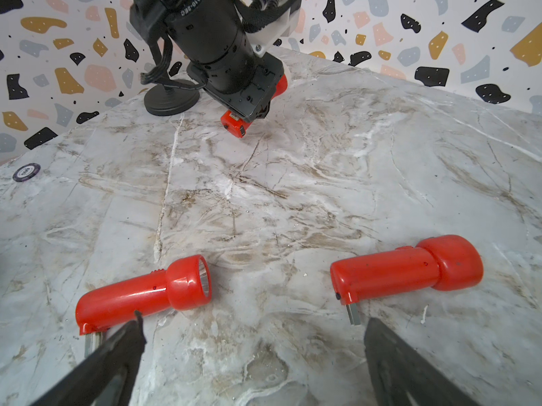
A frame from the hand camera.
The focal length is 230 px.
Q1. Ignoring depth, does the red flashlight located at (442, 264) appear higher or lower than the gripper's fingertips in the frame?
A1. higher

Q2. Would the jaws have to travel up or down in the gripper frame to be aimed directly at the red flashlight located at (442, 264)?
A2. down

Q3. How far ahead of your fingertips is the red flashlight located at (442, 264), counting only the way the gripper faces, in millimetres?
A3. 93 millimetres

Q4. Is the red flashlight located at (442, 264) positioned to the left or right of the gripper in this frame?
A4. right

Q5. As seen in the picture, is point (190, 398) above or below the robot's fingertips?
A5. below

